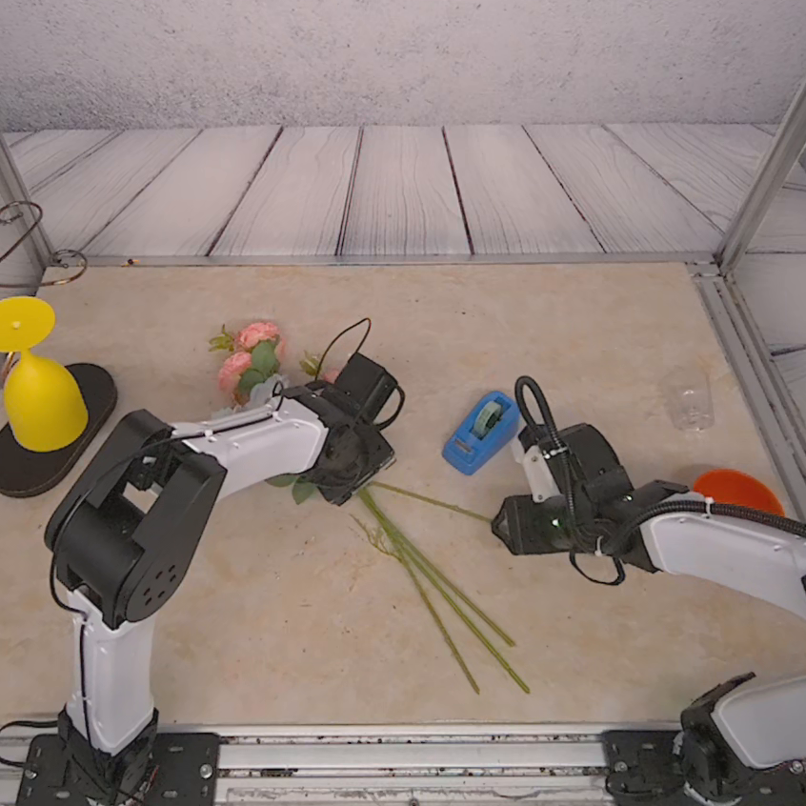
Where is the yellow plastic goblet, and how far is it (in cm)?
(42, 404), 77.0 cm
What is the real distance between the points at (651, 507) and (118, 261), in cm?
95.3
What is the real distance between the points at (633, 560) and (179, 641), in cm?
51.6
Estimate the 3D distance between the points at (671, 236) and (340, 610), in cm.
84.6
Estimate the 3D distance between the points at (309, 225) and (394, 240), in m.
0.152
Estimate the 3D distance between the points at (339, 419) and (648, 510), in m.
0.296
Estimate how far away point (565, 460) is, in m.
0.742
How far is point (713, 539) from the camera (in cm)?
57.2
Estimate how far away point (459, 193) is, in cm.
118.1
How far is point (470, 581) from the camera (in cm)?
88.3
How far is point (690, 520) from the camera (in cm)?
60.4
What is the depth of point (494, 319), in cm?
115.7
